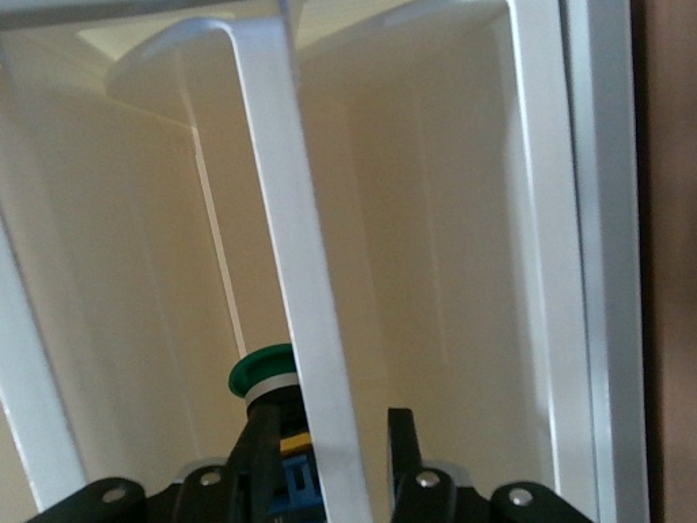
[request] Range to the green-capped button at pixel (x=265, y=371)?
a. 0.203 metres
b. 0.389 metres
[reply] a. 0.203 metres
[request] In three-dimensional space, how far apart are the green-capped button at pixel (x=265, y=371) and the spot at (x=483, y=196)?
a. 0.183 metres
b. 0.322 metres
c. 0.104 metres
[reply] c. 0.104 metres
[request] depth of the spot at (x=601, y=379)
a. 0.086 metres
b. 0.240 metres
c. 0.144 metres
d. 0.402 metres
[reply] c. 0.144 metres
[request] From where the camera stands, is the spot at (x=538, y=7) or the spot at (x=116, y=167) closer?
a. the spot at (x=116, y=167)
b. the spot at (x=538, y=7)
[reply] b. the spot at (x=538, y=7)
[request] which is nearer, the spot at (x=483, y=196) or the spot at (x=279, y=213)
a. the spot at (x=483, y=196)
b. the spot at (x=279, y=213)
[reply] b. the spot at (x=279, y=213)
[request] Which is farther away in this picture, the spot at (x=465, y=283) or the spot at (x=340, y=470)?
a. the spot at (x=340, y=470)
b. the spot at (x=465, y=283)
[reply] b. the spot at (x=465, y=283)
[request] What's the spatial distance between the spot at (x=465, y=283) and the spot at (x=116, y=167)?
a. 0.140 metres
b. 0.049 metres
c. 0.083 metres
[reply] a. 0.140 metres
